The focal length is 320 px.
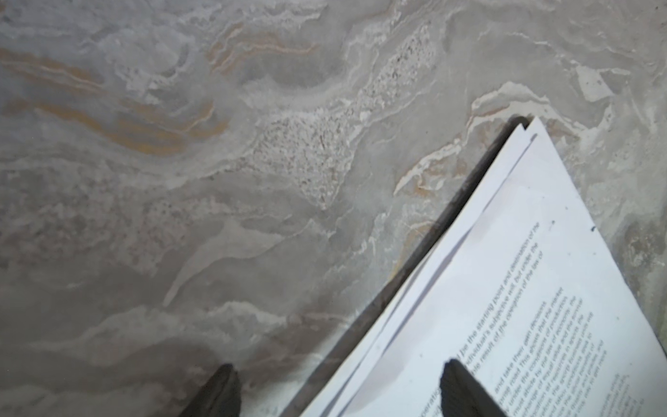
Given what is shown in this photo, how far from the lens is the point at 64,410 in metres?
0.085

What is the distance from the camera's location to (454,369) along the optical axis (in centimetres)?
8.8

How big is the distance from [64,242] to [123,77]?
0.145 ft

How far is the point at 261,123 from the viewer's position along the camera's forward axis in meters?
0.106

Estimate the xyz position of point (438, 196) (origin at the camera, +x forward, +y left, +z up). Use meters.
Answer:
(0.136, -0.045, 0.005)

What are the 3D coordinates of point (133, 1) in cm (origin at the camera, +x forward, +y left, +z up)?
(9.2, 5.8, 5.6)

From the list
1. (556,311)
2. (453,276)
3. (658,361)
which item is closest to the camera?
(453,276)

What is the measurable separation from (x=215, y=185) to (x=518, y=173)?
0.440 ft

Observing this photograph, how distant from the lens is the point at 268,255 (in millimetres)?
106

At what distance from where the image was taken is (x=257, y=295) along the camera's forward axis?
0.105 metres

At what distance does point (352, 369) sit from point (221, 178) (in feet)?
0.245

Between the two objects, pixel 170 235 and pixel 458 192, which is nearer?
pixel 170 235

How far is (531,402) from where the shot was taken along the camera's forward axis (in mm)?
151

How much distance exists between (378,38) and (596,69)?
0.155m

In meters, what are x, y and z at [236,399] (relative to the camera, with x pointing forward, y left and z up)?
(0.093, 0.027, -0.050)

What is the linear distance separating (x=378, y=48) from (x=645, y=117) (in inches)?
8.26

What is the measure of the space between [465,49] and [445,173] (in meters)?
0.056

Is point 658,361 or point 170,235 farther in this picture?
point 658,361

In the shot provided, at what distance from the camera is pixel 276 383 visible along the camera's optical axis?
0.107 meters

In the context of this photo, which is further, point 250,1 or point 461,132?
point 461,132

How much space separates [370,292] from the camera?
0.121 m

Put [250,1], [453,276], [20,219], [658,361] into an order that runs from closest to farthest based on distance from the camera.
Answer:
[20,219] → [250,1] → [453,276] → [658,361]

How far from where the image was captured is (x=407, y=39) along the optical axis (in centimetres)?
13.2
